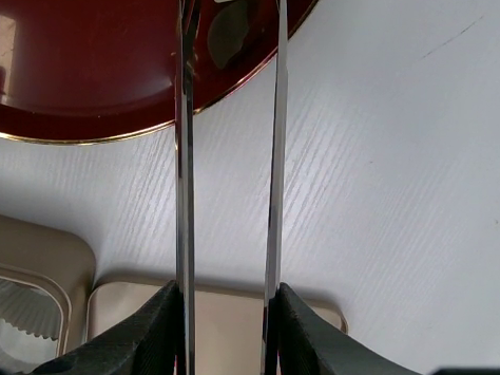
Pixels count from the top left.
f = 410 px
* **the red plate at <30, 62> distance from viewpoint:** 218mm
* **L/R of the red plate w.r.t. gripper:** Left
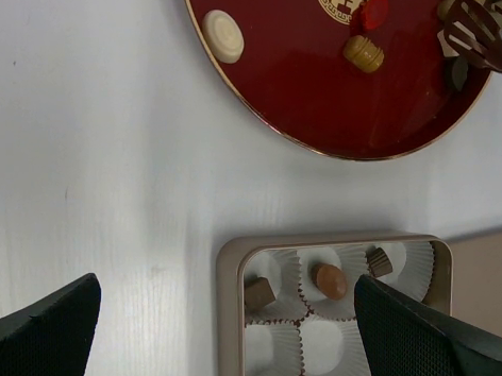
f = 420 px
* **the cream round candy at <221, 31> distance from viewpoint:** 303mm
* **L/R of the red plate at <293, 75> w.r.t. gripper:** Right
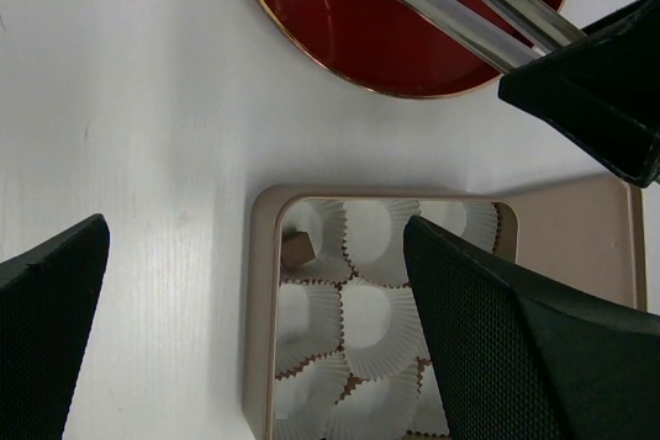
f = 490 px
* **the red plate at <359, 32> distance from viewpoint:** 353mm
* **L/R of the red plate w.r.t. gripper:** Right
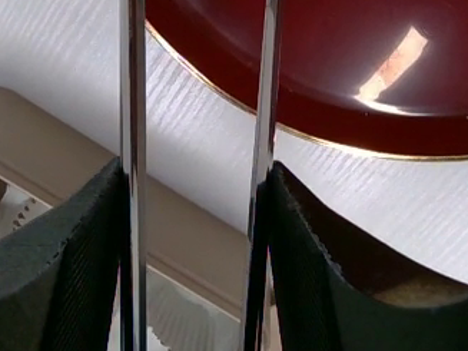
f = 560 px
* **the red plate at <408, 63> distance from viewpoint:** 244mm
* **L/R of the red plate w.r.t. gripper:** Right
